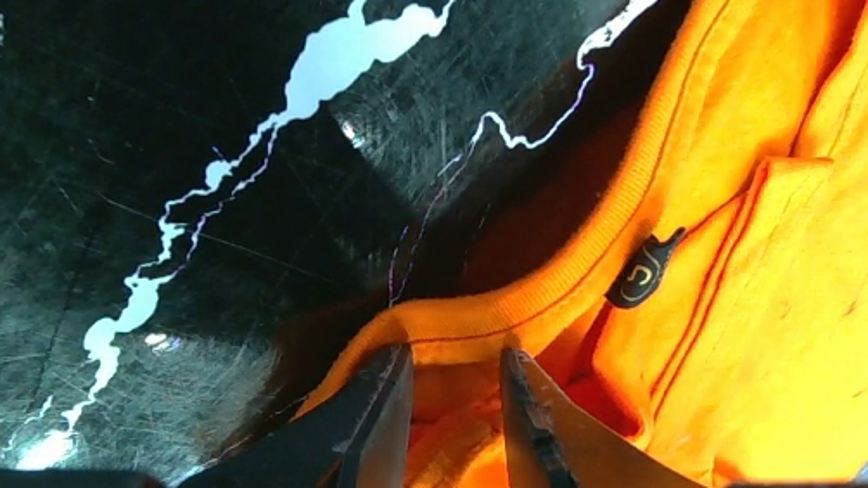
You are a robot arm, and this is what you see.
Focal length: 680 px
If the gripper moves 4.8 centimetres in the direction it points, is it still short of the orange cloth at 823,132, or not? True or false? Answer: true
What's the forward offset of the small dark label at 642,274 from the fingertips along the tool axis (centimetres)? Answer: roughly 1.3 centimetres
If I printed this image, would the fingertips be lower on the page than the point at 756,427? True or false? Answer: false
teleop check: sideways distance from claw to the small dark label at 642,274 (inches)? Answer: right: 1.6 inches
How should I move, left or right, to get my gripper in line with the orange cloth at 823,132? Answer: right
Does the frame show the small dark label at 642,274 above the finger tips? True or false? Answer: true
